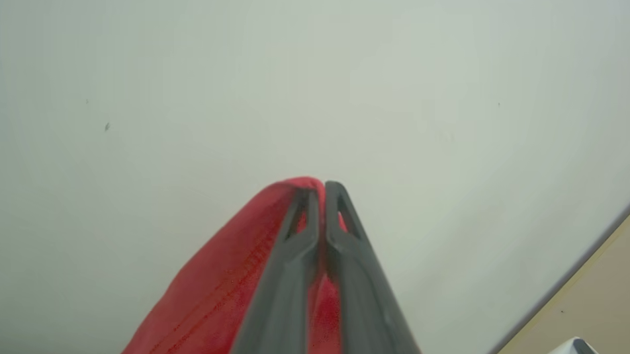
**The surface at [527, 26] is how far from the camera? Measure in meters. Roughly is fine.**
0.56 m.

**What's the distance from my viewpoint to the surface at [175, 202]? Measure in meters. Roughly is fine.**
0.41 m.

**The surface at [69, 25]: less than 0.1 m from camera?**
No.

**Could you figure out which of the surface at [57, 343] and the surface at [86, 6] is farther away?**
The surface at [57, 343].

